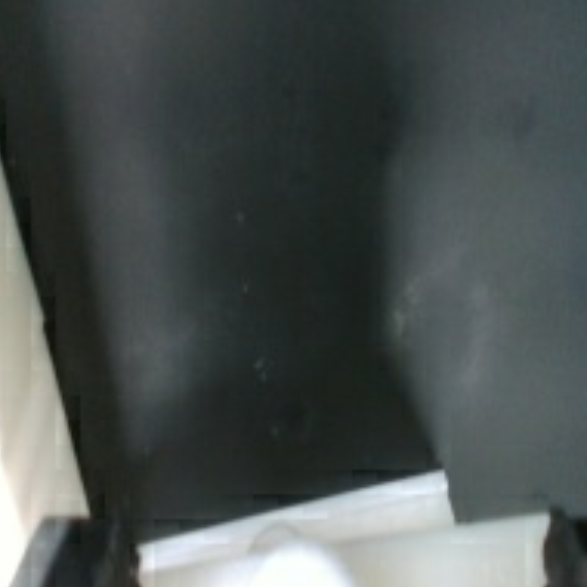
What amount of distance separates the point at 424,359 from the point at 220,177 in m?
0.07

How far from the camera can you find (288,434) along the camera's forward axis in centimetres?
15.1

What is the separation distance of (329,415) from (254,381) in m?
0.02

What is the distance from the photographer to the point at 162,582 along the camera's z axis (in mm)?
154

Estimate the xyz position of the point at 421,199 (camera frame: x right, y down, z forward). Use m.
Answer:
(0.035, -0.014, 0.131)

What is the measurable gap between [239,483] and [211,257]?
4.6cm

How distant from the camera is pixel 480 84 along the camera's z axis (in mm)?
122

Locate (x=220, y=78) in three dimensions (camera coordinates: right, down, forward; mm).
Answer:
(-17, -29, 116)

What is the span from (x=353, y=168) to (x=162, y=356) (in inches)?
2.39

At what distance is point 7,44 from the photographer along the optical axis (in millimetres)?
110

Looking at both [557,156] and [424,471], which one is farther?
[424,471]

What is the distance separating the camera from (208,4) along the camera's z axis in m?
0.11

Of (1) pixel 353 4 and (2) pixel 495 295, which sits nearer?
(1) pixel 353 4

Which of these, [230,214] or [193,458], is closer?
[230,214]

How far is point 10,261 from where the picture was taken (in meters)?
0.10

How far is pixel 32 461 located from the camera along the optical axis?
0.351ft

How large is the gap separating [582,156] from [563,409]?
0.05 m

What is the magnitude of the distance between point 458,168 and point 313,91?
0.04 metres

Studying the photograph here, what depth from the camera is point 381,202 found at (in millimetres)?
130

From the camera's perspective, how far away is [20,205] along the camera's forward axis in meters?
0.12

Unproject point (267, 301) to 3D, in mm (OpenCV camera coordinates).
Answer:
(-7, 1, 136)
